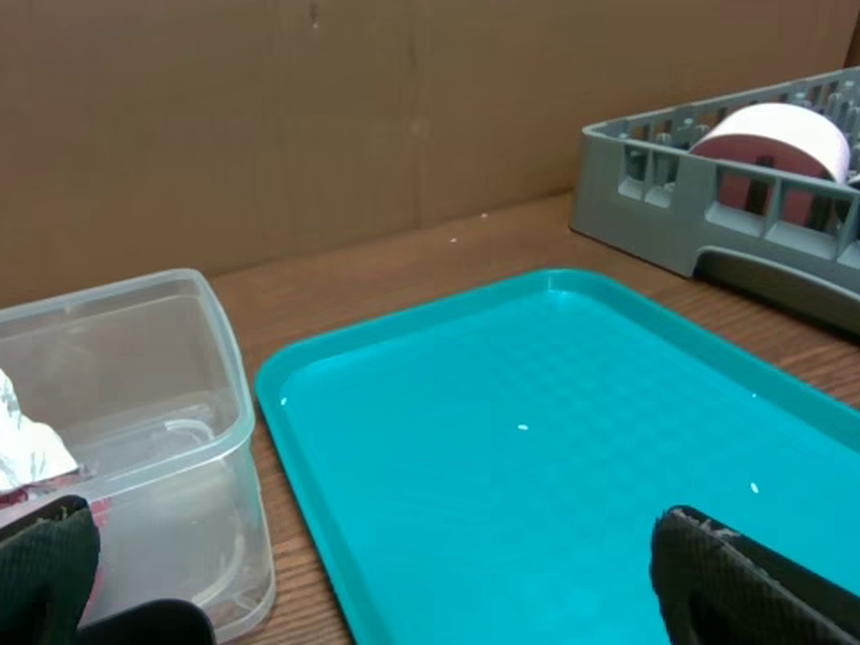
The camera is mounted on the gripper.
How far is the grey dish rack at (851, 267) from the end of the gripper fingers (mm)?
441 millimetres.

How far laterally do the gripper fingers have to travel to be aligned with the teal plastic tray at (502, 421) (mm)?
78 millimetres right.

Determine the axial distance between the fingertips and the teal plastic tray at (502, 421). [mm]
230 millimetres.

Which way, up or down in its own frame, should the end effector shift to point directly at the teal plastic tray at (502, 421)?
Down.

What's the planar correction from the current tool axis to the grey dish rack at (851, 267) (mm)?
320 millimetres right, 65 millimetres down.

